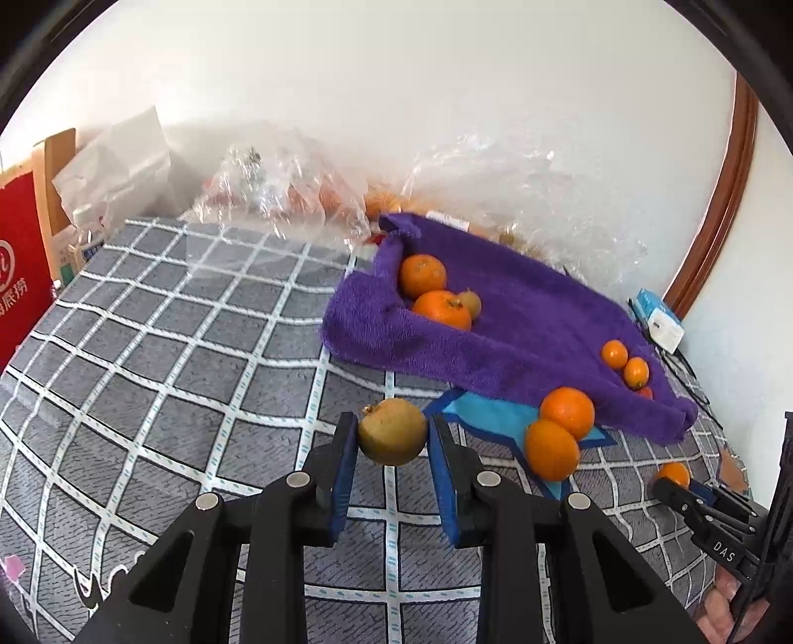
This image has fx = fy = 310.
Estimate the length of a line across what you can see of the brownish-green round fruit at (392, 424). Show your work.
True size ≈ 2.5 cm
Opposite edges: (390, 465), (395, 397)
Size in pixels = sqrt((395 - 390)^2 + (465 - 397)^2) = 68 px
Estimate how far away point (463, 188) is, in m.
0.380
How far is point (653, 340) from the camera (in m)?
0.396
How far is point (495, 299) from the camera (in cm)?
29.2
